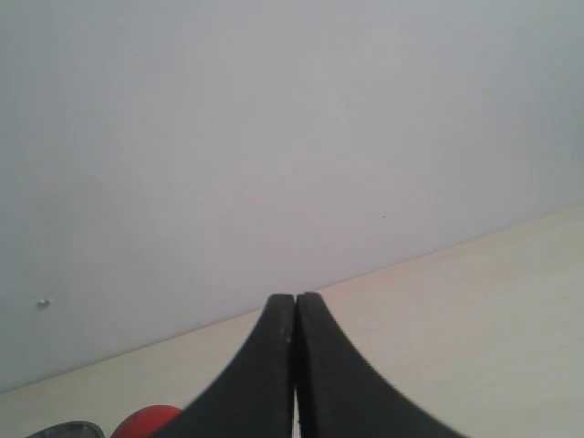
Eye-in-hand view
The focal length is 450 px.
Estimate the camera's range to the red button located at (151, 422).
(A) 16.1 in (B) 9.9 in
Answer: A
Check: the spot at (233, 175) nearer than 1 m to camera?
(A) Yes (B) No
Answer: A
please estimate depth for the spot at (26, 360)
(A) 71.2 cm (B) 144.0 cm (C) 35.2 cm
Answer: A
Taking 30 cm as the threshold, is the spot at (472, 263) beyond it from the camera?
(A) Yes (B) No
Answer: A
